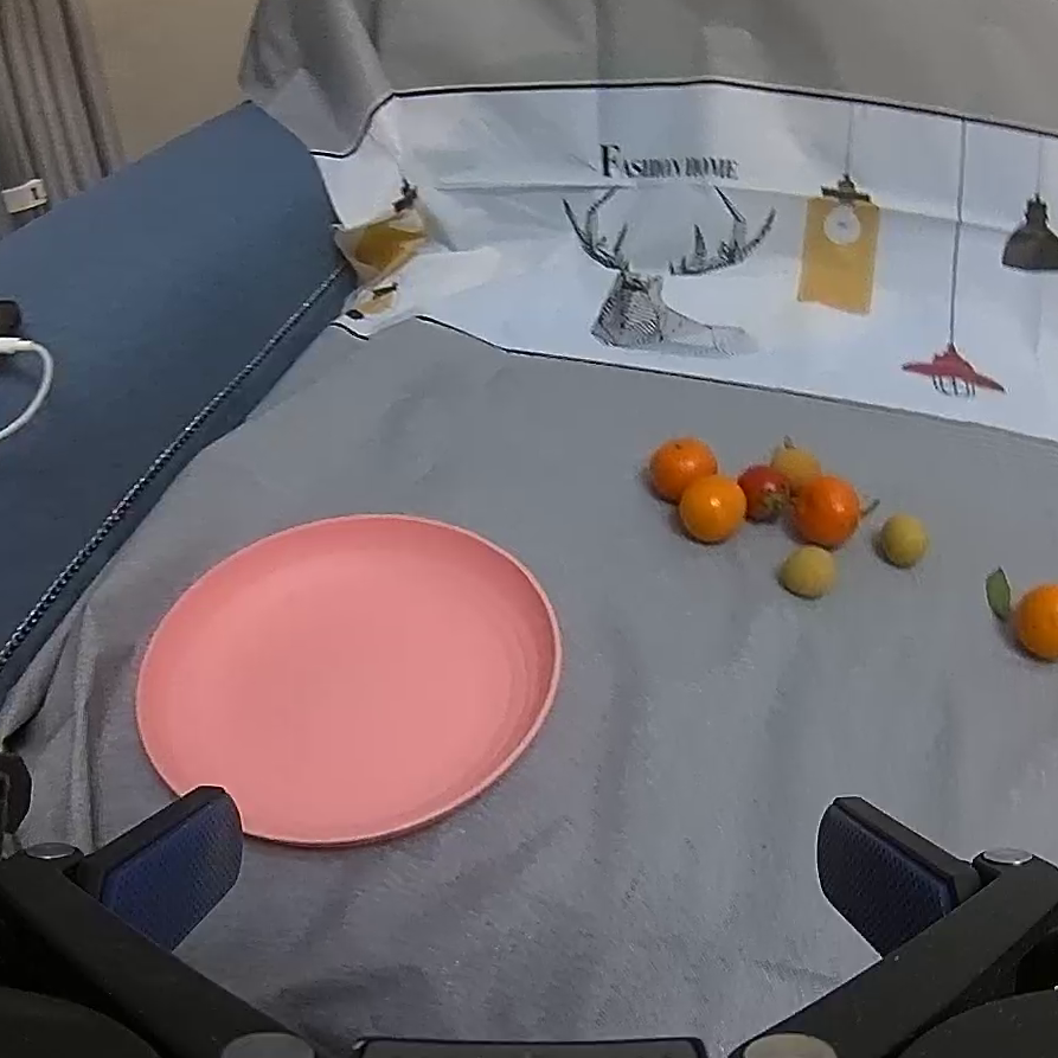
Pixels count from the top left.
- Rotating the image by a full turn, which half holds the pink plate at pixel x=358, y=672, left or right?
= left
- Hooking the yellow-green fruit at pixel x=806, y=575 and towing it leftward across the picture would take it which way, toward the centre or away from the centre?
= toward the centre
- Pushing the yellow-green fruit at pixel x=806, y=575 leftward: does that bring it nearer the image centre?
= yes
